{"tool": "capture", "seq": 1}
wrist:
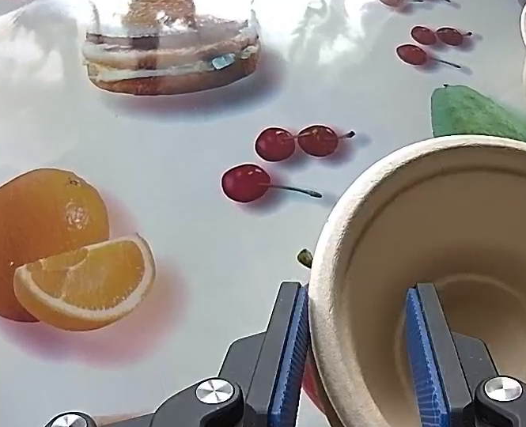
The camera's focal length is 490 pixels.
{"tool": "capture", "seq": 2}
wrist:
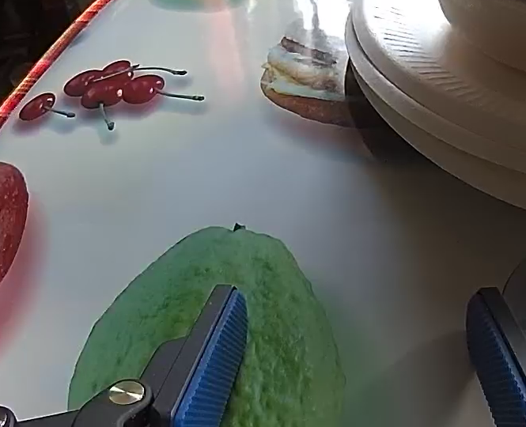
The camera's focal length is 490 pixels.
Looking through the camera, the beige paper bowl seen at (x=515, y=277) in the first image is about 166mm away.
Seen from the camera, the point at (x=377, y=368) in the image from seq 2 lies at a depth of 118mm.
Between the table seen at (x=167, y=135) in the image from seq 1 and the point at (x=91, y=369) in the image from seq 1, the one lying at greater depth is the table seen at (x=167, y=135) in the image from seq 1.
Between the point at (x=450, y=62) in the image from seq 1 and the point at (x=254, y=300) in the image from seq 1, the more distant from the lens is the point at (x=450, y=62) in the image from seq 1.
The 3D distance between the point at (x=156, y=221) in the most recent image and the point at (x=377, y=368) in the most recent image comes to 82mm.
